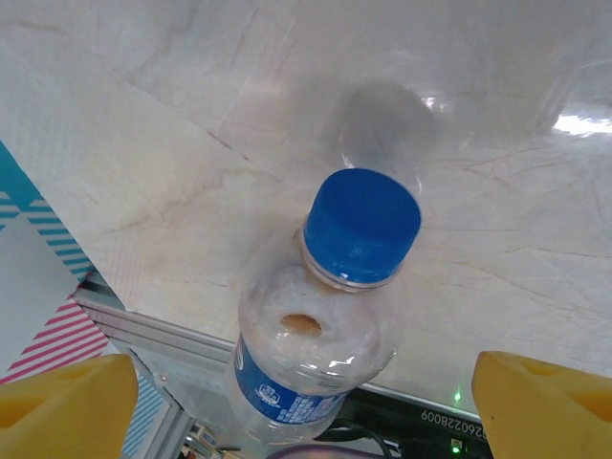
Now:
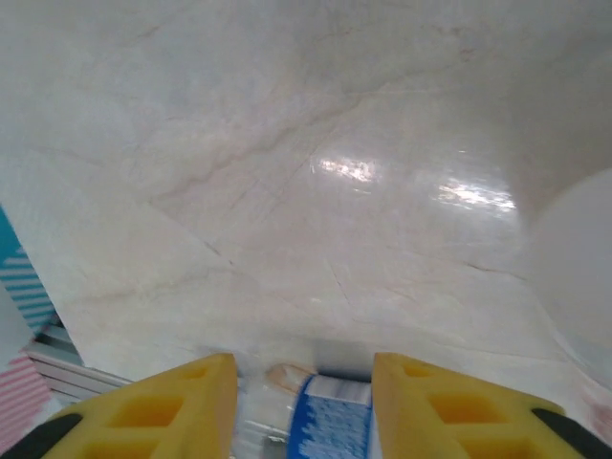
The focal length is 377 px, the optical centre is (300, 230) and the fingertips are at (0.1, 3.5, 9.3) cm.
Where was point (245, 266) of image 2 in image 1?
[263, 161]
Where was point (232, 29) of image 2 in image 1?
out of view
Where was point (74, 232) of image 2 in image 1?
[67, 145]
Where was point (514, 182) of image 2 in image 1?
out of view
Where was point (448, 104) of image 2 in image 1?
out of view
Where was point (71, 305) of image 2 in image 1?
[92, 241]
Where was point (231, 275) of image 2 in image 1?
[250, 177]
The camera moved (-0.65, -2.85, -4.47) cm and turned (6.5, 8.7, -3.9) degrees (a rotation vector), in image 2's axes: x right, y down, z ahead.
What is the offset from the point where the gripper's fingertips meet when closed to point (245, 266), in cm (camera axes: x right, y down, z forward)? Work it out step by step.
Same point in image 1: (263, 161)
Lens distortion: small
Without the rotation = (263, 161) rotated by (-6.5, -8.7, 3.9) degrees = (208, 199)
Disparity in y = 199 − 266 = -67 px
Pixels from centre = 199 − 230 = -31 px
Depth = (focal length × move down − pixels from centre × move ahead) / disparity = (377 × (-2.85) − (-31) × (-4.47)) / (-67) = (-1074.45 − 138.57) / (-67) = -1213.02 / (-67) = 18.1 cm
Right of the camera = (x − centre x) × depth / focal length = (245 − 300) × 18.1 / 377 = -2.6 cm
Down from the camera = (y − centre y) × depth / focal length = (266 − 230) × 18.1 / 377 = 1.7 cm
From the fingertips = (right, down, depth) − fingertips = (-2.6, 1.7, 18.1) − (0.1, 3.5, 9.3) = (-2.7, -1.8, 8.8) cm
If I closed now, would that point be between the fingertips? no
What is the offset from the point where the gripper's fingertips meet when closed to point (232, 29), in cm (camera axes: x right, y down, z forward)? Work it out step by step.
Same point in image 1: out of view, so can't triangulate
Estimated depth ≈ 11.2 cm
Right of the camera = (x − centre x) × depth / focal length = (232 − 300) × 11.2 / 377 = -2.0 cm
Down from the camera = (y − centre y) × depth / focal length = (29 − 230) × 11.2 / 377 = -6.0 cm
From the fingertips = (right, down, depth) − fingertips = (-2.0, -6.0, 11.2) − (0.1, 3.5, 9.3) = (-2.1, -9.5, 1.9) cm
If I closed now, would that point be between the fingertips? no
